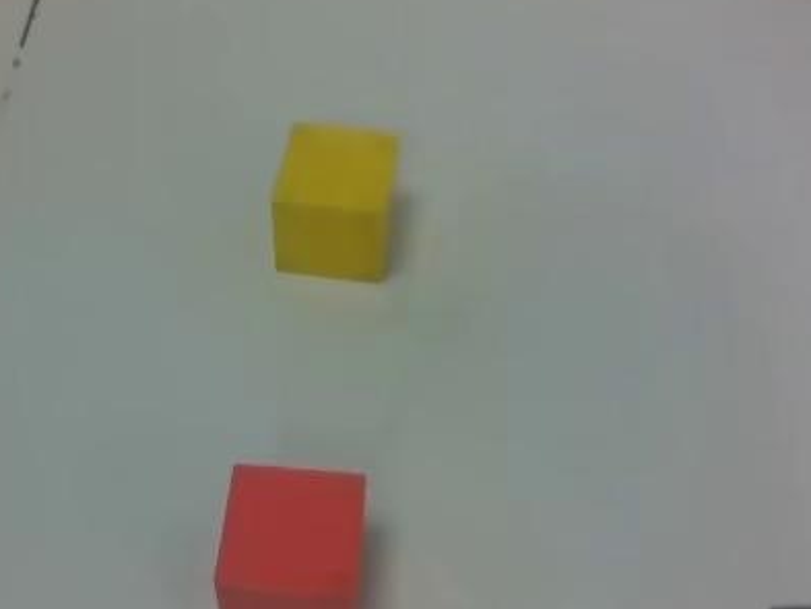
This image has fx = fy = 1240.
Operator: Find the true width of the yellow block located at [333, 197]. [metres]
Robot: 0.041 m
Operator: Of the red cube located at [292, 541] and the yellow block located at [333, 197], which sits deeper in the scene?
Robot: the yellow block
